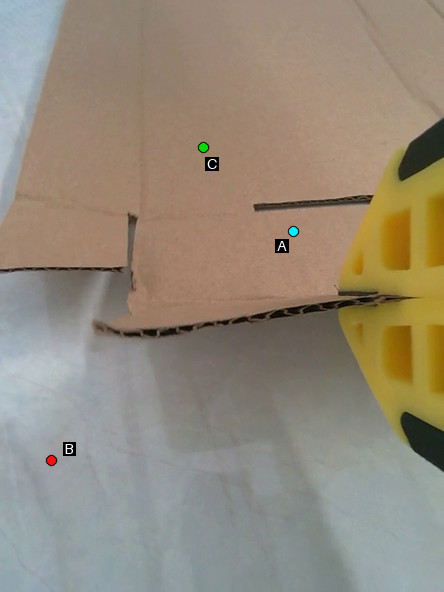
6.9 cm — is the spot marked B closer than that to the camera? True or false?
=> False
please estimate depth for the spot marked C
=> 17.8 cm
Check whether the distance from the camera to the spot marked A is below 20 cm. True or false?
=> True
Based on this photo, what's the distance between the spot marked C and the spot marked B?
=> 14.8 cm
